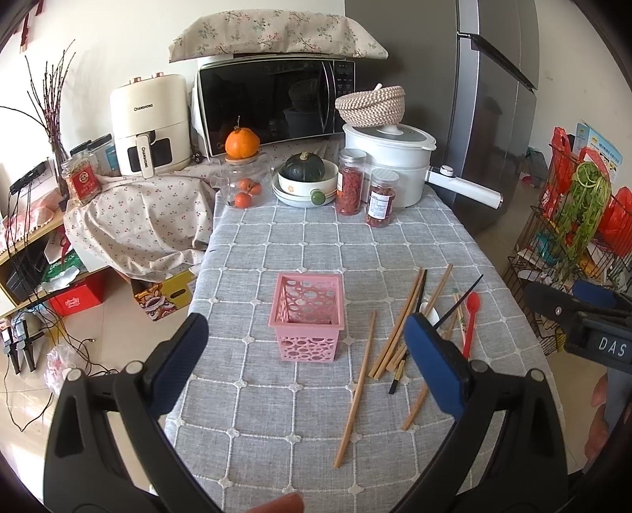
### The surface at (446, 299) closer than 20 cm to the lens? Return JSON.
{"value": false}

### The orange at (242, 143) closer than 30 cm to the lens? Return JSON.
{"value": false}

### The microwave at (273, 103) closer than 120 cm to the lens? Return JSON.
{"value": true}

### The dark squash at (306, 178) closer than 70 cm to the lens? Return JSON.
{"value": true}

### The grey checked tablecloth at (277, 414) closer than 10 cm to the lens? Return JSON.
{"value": false}

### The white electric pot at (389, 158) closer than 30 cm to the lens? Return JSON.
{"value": false}

